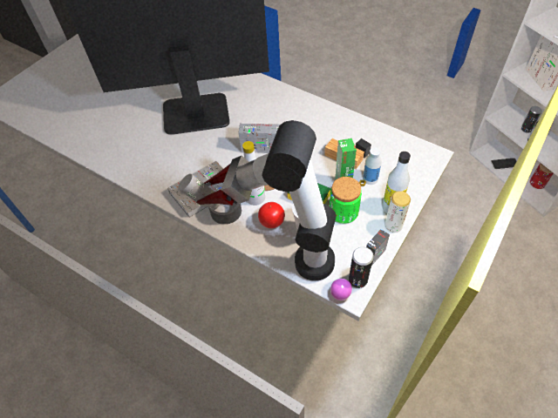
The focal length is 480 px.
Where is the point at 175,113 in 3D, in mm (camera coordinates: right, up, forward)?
(-353, 328, 1692)

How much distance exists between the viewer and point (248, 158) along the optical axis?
4.302 ft

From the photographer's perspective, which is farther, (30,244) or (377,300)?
(377,300)

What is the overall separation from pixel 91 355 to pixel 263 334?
0.710 meters

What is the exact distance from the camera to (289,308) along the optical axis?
213.3cm

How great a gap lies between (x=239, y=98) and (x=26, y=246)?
0.831 metres

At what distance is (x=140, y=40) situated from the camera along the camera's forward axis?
56.63 inches

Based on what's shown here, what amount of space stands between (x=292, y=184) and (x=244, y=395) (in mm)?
527

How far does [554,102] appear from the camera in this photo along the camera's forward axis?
1119 mm

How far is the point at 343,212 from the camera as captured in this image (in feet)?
4.461

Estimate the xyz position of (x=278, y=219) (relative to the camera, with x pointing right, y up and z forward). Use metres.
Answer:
(0.000, -0.028, 1.365)

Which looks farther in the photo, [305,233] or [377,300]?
[377,300]

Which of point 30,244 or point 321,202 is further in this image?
point 30,244

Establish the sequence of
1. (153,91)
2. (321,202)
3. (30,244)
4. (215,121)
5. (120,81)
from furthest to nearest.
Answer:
(153,91) > (215,121) > (120,81) > (30,244) > (321,202)

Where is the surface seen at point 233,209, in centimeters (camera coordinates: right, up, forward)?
(-13.0, -0.1, 139.8)

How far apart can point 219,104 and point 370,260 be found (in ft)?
2.769

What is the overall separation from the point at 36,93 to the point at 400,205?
1.359 meters

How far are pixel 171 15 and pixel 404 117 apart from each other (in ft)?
5.710

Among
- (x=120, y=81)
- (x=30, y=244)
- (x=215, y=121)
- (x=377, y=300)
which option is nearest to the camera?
(x=30, y=244)

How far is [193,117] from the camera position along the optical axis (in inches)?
65.87

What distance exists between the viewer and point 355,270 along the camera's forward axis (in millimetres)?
1216

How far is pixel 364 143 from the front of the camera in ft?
5.018

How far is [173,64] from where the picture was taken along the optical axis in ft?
4.891
